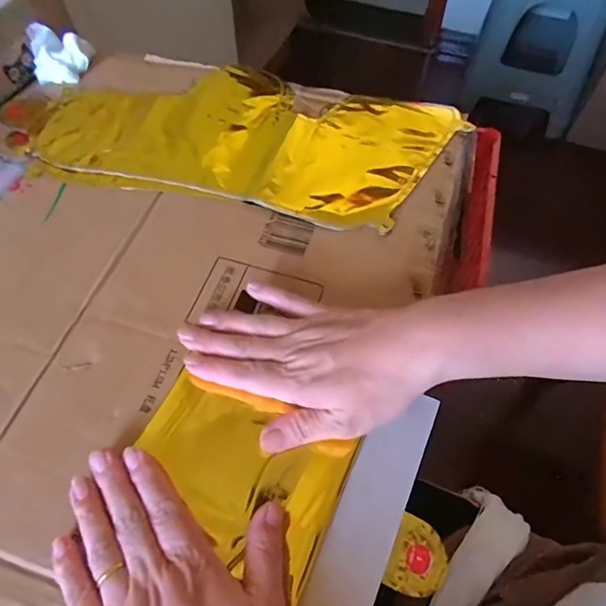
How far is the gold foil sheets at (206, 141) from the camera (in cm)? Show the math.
Endpoints: (11, 103), (425, 176)
Physical size: about 40.5 cm
Size in pixels = sqrt((425 - 11)^2 + (176 - 103)^2) = 420 px
Focal length: about 480 px
Distance from the camera = focal length * physical size / size in pixels = 480 * 40.5 / 420 = 46.3 cm
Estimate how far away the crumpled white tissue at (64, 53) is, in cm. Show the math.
Endpoints: (30, 51), (94, 51)
Physical size: about 6.8 cm
Size in pixels = 94 - 30 = 64 px
Distance from the camera = focal length * physical size / size in pixels = 480 * 6.8 / 64 = 51.0 cm
